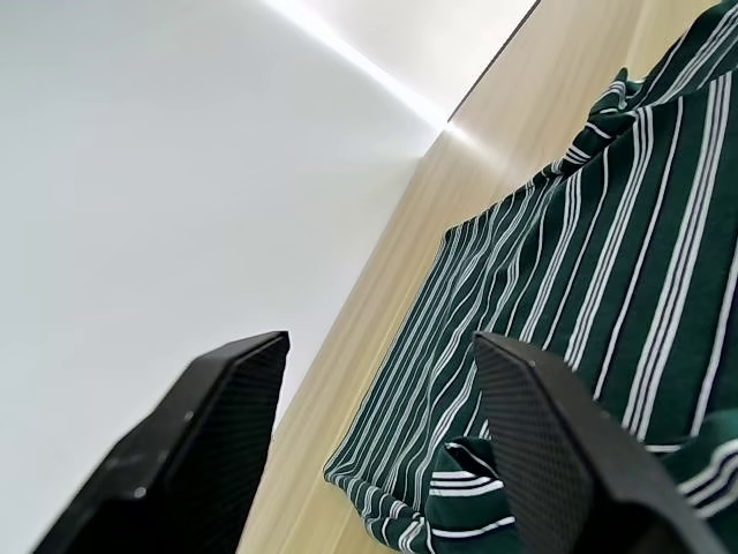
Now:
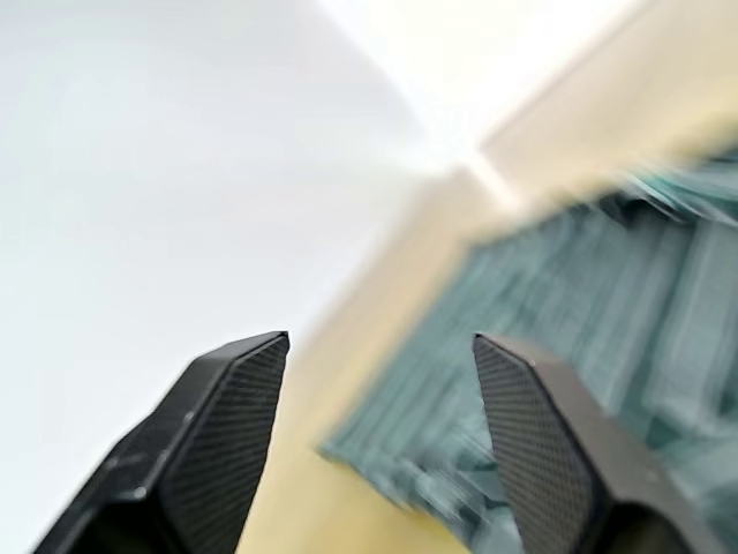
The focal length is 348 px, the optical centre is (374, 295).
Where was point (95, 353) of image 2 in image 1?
[103, 420]
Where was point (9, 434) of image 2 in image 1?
[41, 519]
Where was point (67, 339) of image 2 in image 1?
[73, 414]
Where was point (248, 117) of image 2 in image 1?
[198, 147]
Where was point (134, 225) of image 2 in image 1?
[111, 285]
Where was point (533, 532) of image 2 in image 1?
on the gripper
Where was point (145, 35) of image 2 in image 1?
[76, 92]
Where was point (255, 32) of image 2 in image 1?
[185, 60]
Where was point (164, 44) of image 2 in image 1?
[97, 96]
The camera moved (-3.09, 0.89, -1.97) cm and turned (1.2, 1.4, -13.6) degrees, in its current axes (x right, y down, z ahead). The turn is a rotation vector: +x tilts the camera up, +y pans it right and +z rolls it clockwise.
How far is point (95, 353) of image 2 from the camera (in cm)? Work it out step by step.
In image 1: (103, 420)
Lens distortion: small
Without the rotation = (103, 420) rotated by (-1.2, -1.4, 13.6) degrees = (64, 361)
Disparity in x = 64 - 95 = -31 px
Pixels from centre = 64 - 374 = -310 px
Depth = (focal length * move right - pixels from centre * move ahead) / disparity = (348 * (-3.09) - (-310) * (-1.97)) / (-31) = (-1075.32 - 610.7) / (-31) = -1686.02 / (-31) = 54.4 cm
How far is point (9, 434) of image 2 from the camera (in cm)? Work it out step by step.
In image 1: (41, 519)
Lens distortion: too large to triangulate
Estimated depth ≈ 48.9 cm
